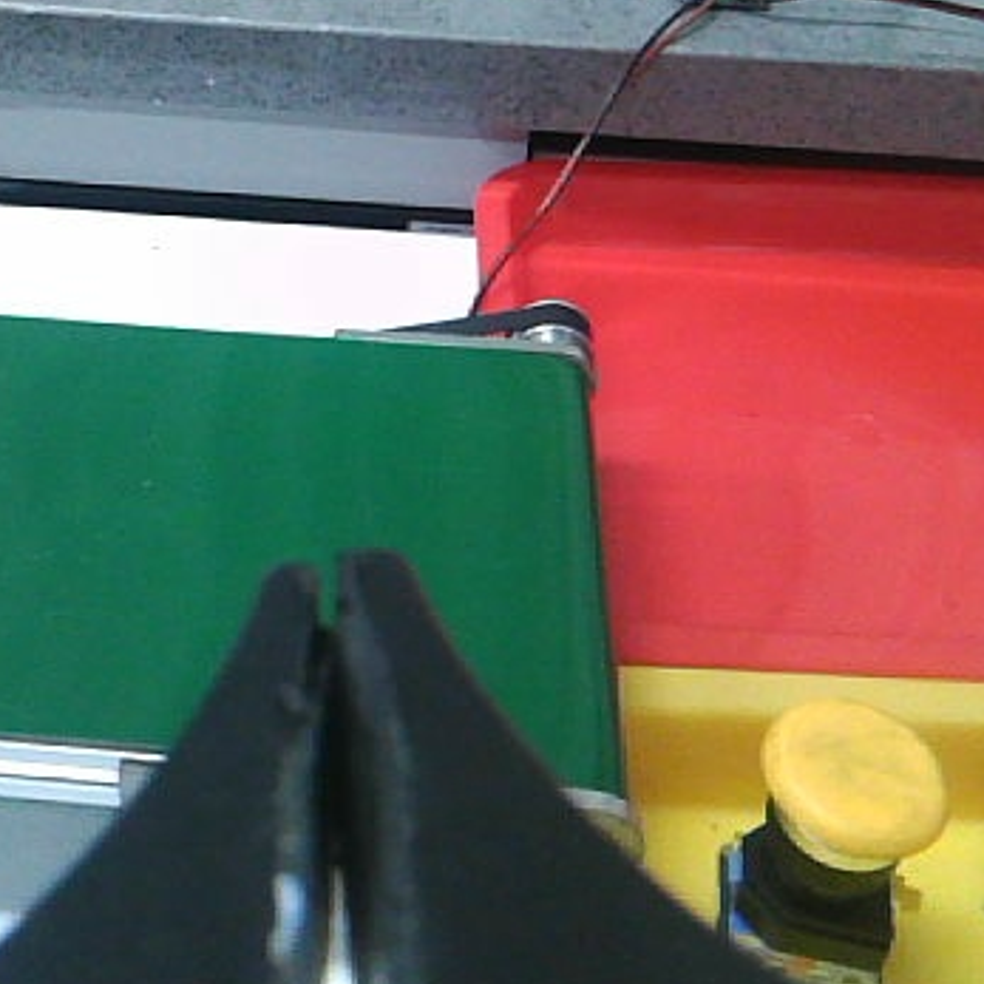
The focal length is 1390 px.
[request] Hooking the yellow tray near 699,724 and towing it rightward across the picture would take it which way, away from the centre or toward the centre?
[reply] away from the centre
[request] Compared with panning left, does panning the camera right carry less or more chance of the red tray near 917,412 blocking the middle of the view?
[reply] more
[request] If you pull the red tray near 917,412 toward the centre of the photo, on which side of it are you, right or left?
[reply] left
